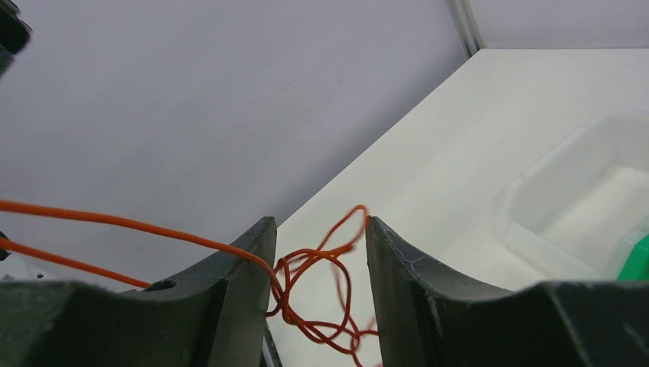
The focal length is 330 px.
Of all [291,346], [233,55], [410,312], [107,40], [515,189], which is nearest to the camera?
[410,312]

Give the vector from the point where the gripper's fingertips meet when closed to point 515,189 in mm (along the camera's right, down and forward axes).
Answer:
(209, -11, 204)

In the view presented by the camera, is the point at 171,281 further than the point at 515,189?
No

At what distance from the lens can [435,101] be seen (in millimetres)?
700

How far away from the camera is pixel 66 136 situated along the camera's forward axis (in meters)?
0.535

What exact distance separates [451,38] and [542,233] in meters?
0.549

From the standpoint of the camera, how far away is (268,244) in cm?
12.0

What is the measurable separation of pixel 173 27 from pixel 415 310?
0.612 m

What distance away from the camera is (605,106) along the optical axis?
0.454 m

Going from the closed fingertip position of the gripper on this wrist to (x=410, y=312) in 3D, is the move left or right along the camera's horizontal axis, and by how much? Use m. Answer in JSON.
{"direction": "right", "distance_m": 0.020}

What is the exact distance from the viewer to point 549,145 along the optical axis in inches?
18.11

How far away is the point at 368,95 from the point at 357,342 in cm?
50.7

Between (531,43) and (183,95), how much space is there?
0.677 m

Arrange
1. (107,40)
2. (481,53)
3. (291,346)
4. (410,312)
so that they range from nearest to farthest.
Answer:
(410,312) < (291,346) < (107,40) < (481,53)

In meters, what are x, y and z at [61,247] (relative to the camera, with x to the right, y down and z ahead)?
(-0.468, 0.112, 0.587)

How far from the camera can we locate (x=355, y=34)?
0.667m

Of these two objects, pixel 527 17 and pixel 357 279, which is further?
pixel 527 17

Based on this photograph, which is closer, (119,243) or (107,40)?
(107,40)

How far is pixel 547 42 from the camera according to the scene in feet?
2.045

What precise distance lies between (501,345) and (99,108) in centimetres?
64.8

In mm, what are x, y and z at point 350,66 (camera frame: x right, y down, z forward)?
(59, -246, 688)

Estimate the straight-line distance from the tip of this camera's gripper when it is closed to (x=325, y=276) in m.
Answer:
0.399

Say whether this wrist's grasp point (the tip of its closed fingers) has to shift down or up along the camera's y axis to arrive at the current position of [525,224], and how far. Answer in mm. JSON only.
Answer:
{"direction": "down", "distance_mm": 29}

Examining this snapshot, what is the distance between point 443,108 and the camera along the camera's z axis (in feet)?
2.175

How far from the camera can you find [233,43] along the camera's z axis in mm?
585

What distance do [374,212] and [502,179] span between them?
0.201 meters

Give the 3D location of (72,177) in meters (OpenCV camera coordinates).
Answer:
(-0.426, -0.013, 0.557)
